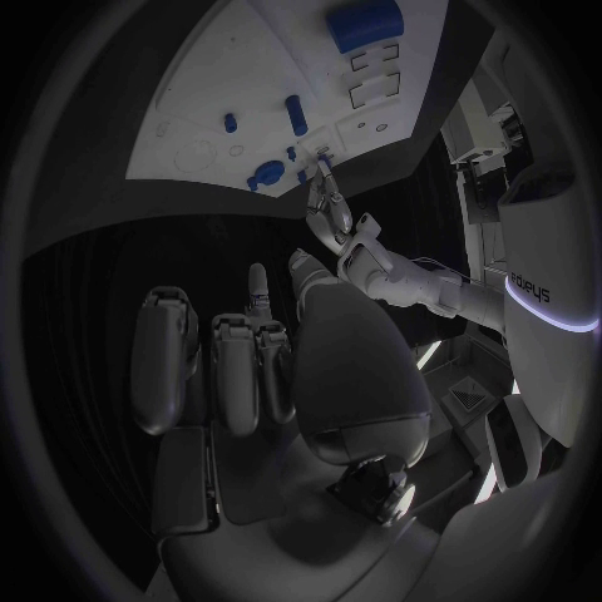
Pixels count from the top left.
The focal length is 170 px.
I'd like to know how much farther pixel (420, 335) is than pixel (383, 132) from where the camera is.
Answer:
About 98.0 cm.
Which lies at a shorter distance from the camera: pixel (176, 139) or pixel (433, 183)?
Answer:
Pixel (176, 139).
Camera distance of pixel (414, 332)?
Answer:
About 124.1 cm.
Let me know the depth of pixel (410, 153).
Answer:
About 35.7 cm.
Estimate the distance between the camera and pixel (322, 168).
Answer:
About 29.8 cm.
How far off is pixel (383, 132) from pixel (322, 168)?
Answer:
About 14.3 cm.
